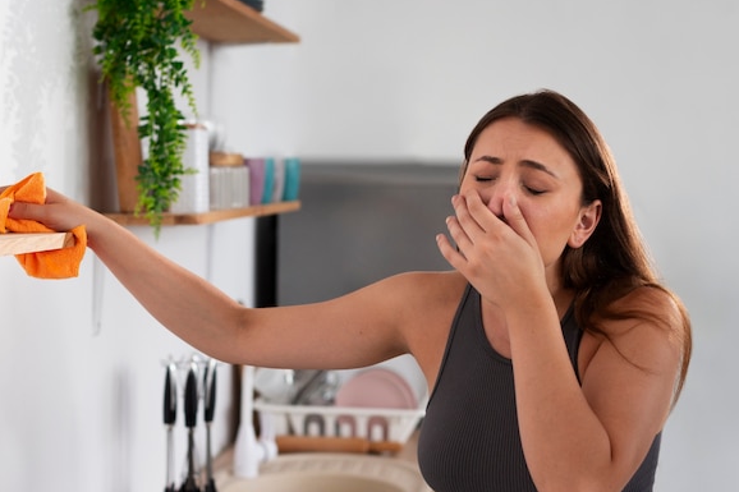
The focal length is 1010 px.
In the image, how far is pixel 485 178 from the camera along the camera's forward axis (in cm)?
130

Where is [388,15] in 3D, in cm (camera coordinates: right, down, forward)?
(6, -70, 307)

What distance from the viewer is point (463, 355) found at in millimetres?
1447

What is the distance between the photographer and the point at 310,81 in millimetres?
3107

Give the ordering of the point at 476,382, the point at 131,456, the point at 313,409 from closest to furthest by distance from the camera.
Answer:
the point at 476,382 → the point at 131,456 → the point at 313,409

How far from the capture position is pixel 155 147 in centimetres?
163

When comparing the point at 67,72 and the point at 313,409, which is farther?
the point at 313,409

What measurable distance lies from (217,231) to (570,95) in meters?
1.19

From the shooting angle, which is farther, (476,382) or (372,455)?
(372,455)

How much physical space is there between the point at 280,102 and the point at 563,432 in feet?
6.64

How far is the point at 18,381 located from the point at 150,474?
2.06 feet

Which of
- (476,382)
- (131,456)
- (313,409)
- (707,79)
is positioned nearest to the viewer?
(476,382)

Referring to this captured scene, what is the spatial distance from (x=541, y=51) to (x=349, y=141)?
637 mm

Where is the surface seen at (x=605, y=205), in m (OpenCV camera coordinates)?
(0.33, -0.06, 1.41)

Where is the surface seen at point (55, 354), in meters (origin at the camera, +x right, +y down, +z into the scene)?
(-0.47, 0.16, 1.53)

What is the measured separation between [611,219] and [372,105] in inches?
69.0

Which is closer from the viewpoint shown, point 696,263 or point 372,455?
point 372,455

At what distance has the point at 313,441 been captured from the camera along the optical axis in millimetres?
2502

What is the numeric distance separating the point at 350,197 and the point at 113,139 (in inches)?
51.1

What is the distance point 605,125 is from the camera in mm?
3013

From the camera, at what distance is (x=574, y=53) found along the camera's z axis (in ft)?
9.90

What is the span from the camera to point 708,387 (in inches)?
119

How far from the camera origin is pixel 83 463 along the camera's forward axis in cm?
166
